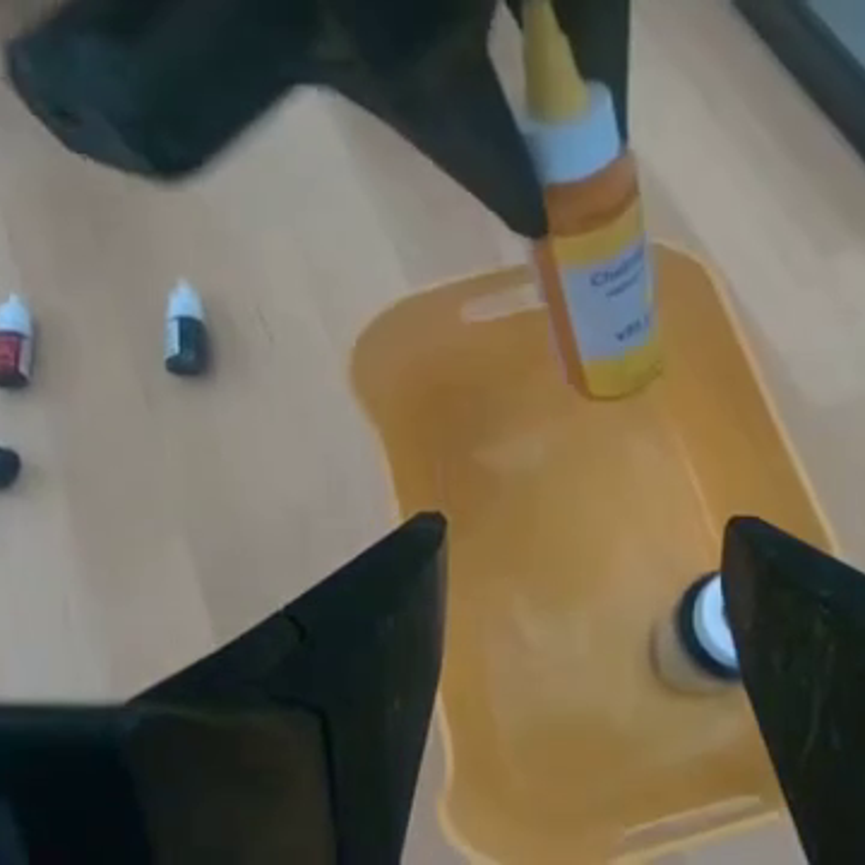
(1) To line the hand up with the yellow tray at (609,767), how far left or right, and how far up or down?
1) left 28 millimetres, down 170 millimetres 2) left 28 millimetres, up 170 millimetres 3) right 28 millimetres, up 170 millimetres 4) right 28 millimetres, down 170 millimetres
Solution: 4) right 28 millimetres, down 170 millimetres
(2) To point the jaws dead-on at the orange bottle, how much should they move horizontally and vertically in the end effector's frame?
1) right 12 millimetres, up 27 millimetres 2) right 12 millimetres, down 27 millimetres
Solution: 1) right 12 millimetres, up 27 millimetres
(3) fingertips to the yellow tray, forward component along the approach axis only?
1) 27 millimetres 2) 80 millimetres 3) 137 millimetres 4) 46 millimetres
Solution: 3) 137 millimetres
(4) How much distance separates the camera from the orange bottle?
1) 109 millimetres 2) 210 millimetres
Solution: 2) 210 millimetres
